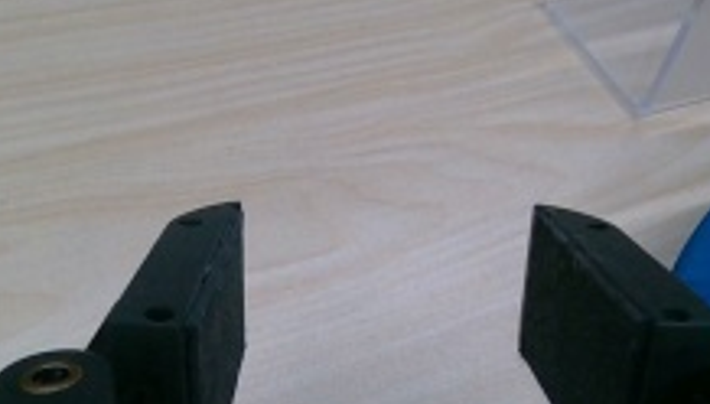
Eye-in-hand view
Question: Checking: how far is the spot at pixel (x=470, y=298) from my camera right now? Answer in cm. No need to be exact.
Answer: 18 cm

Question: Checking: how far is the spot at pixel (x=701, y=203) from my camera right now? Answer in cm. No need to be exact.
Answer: 21 cm

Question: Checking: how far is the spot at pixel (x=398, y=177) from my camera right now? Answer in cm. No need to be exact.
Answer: 21 cm

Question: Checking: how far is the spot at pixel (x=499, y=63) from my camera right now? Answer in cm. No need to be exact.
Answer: 24 cm

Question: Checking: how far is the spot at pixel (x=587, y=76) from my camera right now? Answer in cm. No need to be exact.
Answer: 24 cm

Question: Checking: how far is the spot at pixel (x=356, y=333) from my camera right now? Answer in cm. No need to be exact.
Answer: 18 cm

